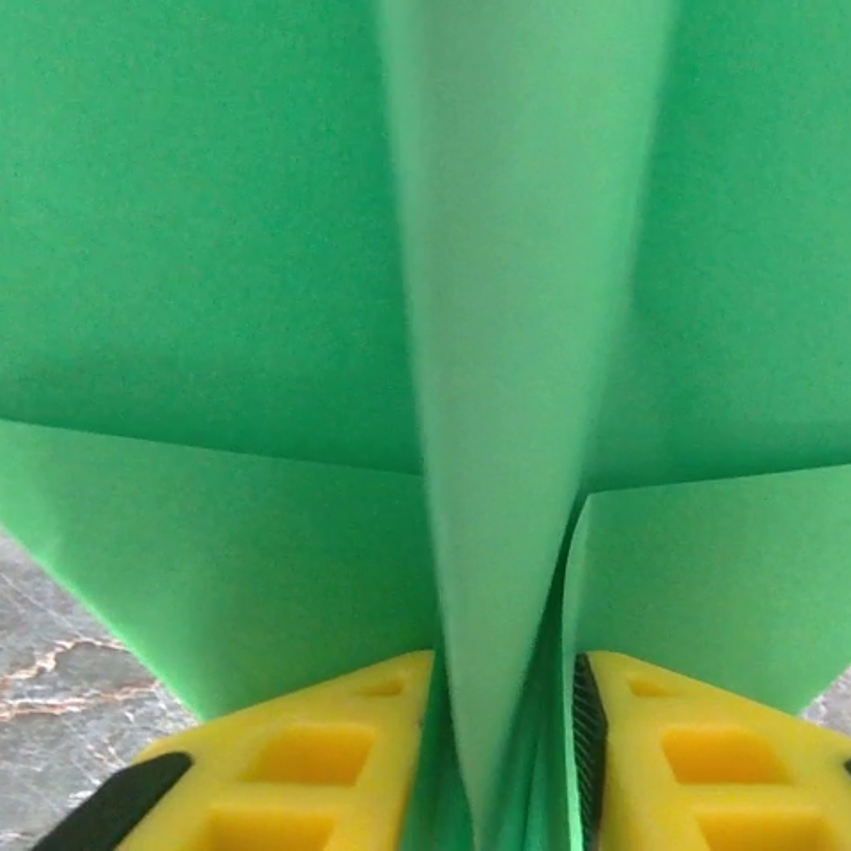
Q1. distance left right from fingers to the thin bright green paper sheet at pixel (328, 291)?
A1. left: 0.021 metres

Q2. how much further forward from the gripper tips to the thin bright green paper sheet at pixel (328, 291)
A2. 0.007 metres

